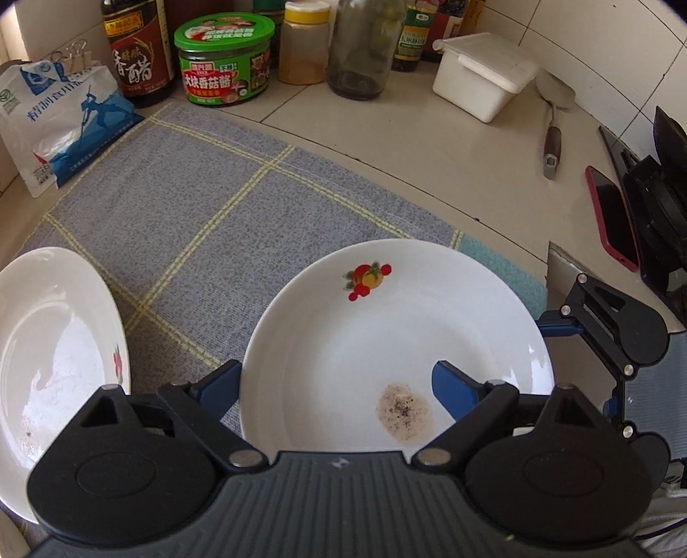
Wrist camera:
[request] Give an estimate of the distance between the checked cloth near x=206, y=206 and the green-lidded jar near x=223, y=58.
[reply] around 151 mm
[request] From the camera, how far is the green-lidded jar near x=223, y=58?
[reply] around 225 mm
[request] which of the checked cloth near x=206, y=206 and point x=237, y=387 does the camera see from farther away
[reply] the checked cloth near x=206, y=206
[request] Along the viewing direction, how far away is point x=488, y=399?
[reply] around 83 mm
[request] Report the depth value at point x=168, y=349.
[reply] around 170 mm
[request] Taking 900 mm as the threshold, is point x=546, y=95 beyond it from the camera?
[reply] nope
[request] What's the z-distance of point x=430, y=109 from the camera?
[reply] around 324 mm
